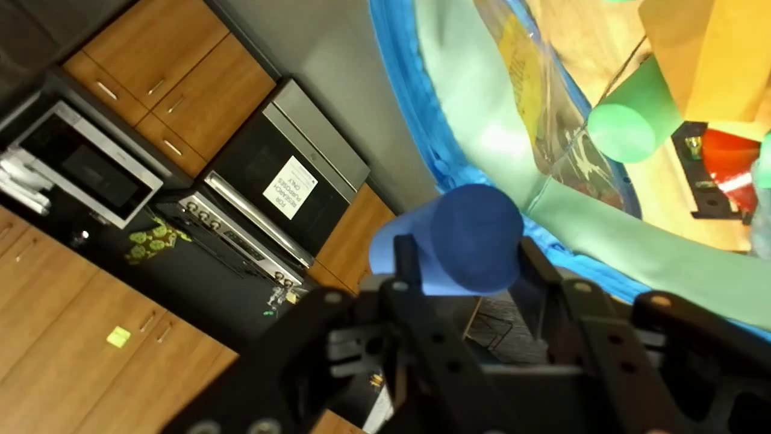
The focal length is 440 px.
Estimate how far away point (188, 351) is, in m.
2.39
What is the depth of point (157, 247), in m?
2.42
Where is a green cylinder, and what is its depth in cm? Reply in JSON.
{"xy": [635, 118], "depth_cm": 24.7}
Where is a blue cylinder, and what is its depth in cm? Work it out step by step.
Pixel: (464, 228)
Opposite edges: (446, 193), (446, 295)
Span in the image = 295 - 193 = 102 px
Physical span: about 3.6 cm
Distance from the camera = focal length * physical span / span in the image = 440 * 3.6 / 102 = 15.5 cm
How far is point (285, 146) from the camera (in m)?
2.46
